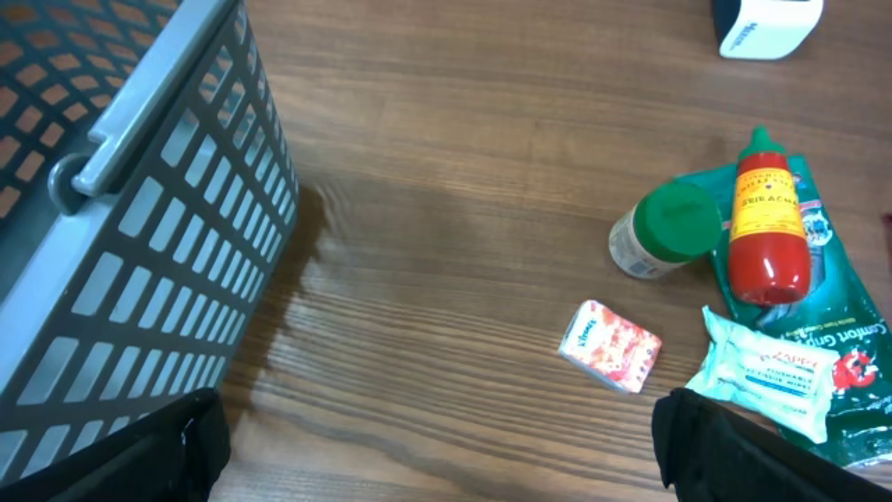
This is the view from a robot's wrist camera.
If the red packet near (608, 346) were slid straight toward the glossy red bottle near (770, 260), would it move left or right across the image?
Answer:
right
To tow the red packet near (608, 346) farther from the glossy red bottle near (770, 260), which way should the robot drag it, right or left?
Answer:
left
